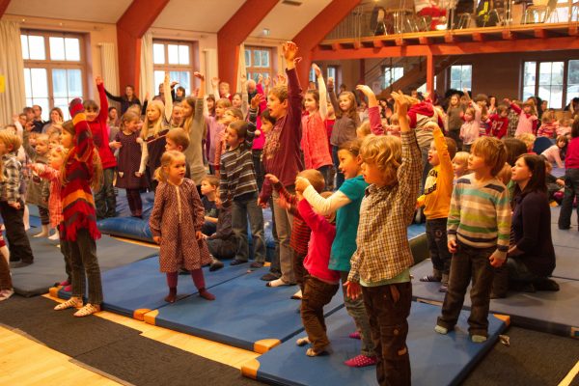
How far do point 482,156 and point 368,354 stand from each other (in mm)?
1316

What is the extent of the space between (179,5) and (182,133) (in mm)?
10086

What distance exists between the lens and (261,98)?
5.29m

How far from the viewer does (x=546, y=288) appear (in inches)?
171

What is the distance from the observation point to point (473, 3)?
611 inches

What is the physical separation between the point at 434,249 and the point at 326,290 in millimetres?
1515

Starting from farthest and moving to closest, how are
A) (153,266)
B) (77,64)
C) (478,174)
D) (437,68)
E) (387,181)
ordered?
(437,68) → (77,64) → (153,266) → (478,174) → (387,181)

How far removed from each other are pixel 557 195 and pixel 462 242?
15.4 feet

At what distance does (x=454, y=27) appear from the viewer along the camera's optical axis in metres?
15.7

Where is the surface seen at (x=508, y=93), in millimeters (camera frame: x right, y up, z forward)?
(7413, 3387, 20000)

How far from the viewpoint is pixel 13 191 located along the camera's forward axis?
210 inches

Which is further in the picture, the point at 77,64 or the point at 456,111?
the point at 77,64

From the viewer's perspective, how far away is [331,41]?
17.7 m

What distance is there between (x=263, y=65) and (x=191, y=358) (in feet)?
50.0

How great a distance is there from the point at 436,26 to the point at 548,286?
1264cm

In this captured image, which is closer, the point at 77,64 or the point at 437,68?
the point at 77,64

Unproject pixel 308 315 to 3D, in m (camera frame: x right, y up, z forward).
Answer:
(0.11, -0.71, 3.41)

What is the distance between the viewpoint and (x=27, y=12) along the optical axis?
12.0m

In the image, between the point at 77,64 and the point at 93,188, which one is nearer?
the point at 93,188

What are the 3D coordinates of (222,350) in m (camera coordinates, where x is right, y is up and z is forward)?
(-0.43, -1.01, 3.76)

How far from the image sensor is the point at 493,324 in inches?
148

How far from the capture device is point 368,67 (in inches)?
853

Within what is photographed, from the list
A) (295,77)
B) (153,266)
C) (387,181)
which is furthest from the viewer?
(153,266)
